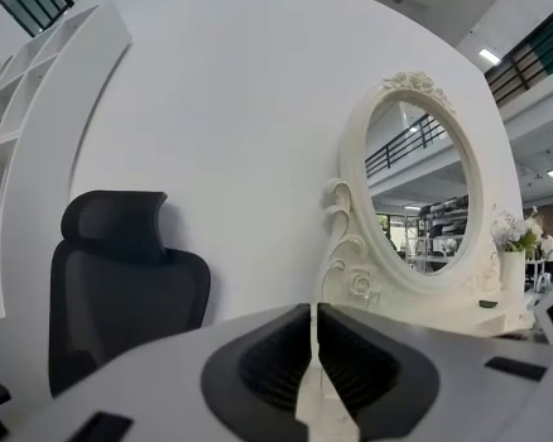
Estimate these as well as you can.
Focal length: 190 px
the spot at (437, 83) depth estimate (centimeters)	47
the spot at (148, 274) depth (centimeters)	40
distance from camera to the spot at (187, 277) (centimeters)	40
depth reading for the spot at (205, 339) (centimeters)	7
